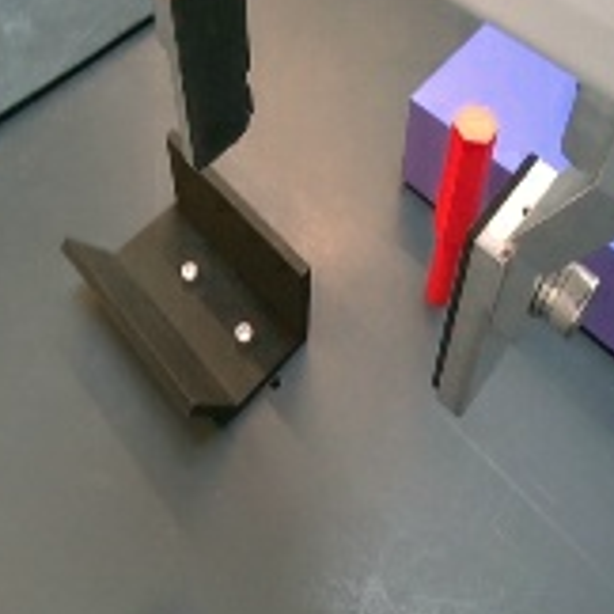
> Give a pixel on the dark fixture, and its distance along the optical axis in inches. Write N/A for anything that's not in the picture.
column 195, row 305, 14.1 in
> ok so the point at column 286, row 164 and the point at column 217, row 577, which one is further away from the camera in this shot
The point at column 286, row 164.
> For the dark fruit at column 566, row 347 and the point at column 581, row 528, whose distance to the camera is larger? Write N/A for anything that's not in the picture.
N/A
